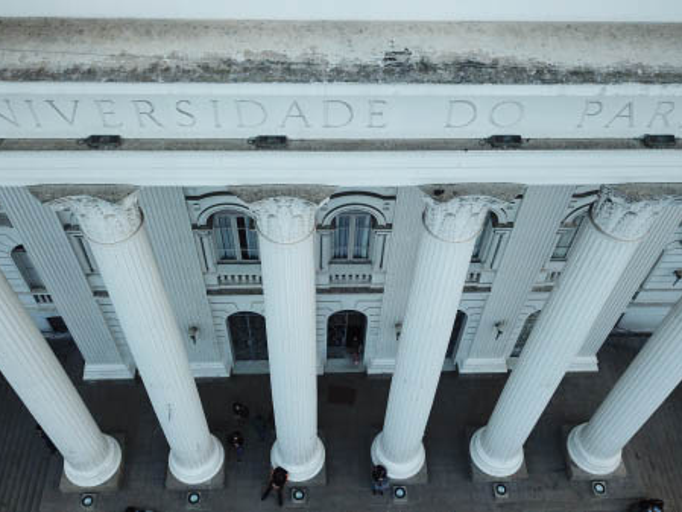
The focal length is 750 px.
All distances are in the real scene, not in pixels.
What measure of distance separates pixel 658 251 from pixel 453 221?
12.0m

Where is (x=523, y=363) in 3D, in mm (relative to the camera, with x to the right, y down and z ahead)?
(5543, 3279, 22699)

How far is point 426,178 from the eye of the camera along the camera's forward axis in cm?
1605

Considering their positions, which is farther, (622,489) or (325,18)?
(622,489)

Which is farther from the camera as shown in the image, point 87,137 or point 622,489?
point 622,489

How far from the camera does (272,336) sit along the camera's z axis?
20.3 meters

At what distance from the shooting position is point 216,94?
1386 cm

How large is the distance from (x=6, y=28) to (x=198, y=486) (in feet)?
61.3

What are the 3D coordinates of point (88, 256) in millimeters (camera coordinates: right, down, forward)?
(-8281, -1, 24738)

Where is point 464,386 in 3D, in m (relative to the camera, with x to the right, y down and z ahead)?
(5.14, 5.46, 31.24)

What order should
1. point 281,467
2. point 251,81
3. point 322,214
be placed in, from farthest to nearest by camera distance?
point 281,467 → point 322,214 → point 251,81

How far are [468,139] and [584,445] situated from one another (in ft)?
56.5

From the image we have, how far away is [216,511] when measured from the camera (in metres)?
27.6

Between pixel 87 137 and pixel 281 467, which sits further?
pixel 281 467

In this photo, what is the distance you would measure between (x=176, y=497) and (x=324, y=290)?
9.54 metres

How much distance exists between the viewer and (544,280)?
87.8ft

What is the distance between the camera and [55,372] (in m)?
22.1

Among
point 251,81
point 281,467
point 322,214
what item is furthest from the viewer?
point 281,467

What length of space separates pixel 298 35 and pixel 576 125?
19.3ft

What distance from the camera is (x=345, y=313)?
28.9 meters

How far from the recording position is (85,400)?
3041 centimetres

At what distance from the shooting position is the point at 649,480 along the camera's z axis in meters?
28.8

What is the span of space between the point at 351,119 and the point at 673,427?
22721 mm
